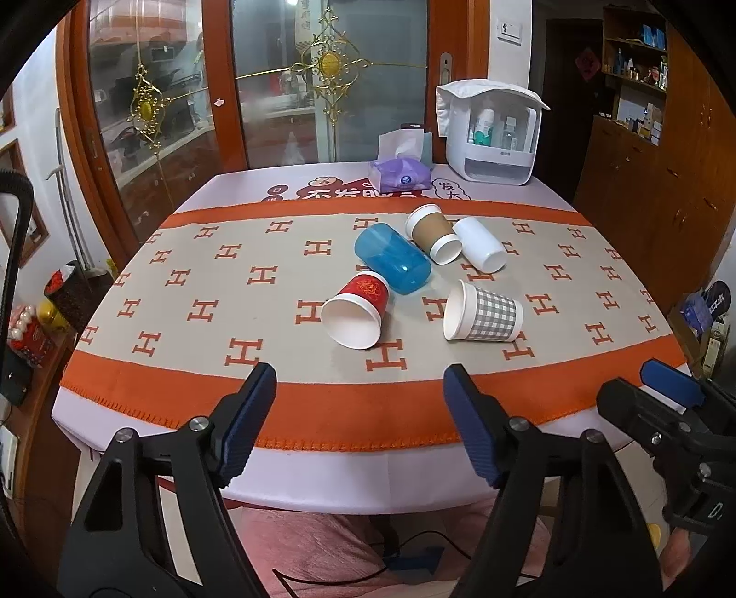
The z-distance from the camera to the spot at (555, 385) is 28.3cm.
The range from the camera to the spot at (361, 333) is 33.1cm.
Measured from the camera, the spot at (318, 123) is 80.9cm away.
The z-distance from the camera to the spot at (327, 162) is 91.0cm.
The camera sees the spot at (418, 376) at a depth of 31.0cm.
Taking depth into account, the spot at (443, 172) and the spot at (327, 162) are 39.8cm apart.
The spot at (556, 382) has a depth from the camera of 28.6cm.
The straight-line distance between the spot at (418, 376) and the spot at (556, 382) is 18.8cm.
